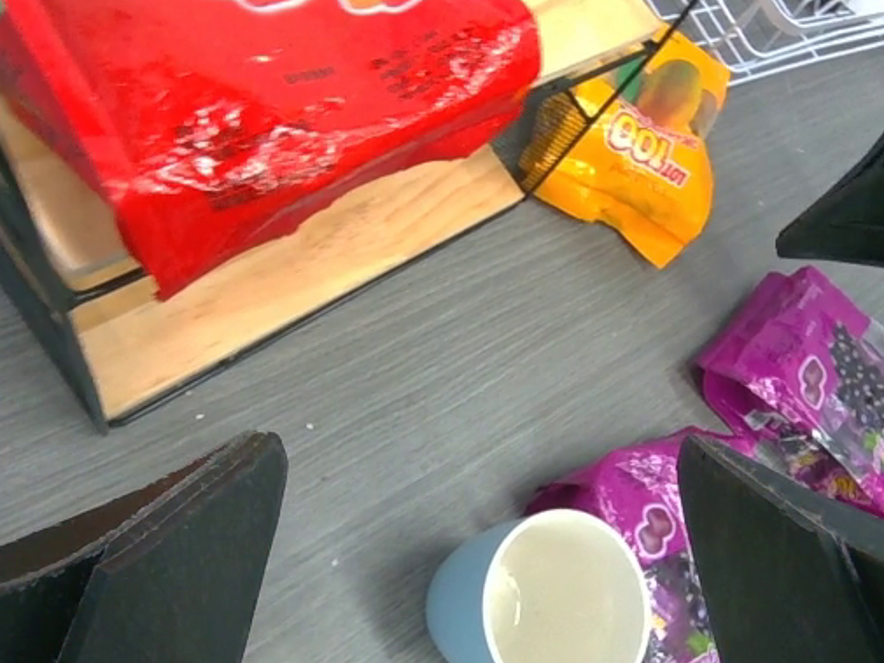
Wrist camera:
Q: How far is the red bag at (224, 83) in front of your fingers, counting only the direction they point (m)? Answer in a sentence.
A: The axial distance from the jaws to the red bag at (224, 83) is 0.078 m.
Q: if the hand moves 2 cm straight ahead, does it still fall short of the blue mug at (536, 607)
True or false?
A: True
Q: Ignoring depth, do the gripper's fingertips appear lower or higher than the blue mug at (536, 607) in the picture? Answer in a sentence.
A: The gripper's fingertips are higher in the picture.
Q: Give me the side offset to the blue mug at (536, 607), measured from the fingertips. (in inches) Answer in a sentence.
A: I need to move sideways to line up with the blue mug at (536, 607), and the move is 1.0 in right.
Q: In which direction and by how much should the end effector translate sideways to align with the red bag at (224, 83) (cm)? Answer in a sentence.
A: The lateral move that lines the hand up with the red bag at (224, 83) is 6.2 cm left.
